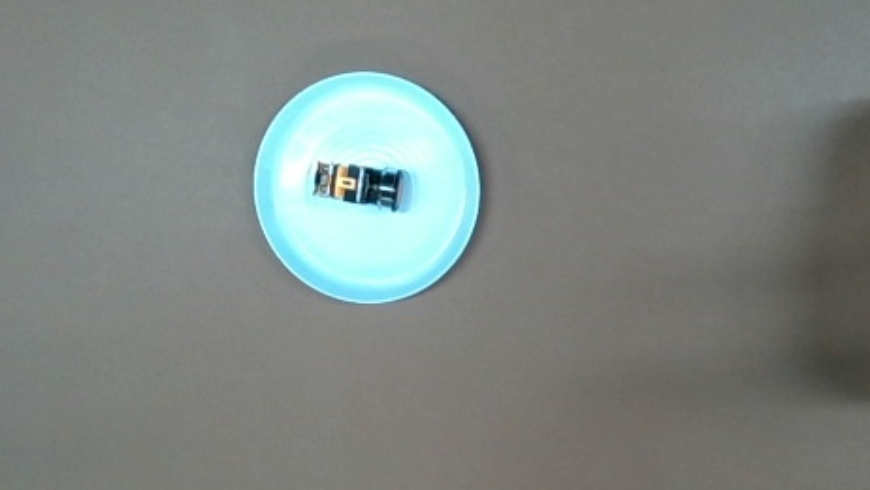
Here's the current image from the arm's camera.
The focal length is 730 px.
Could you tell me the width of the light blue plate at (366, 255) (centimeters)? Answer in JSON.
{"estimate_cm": 18.4}
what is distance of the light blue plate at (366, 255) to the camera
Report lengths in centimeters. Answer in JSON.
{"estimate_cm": 61.5}
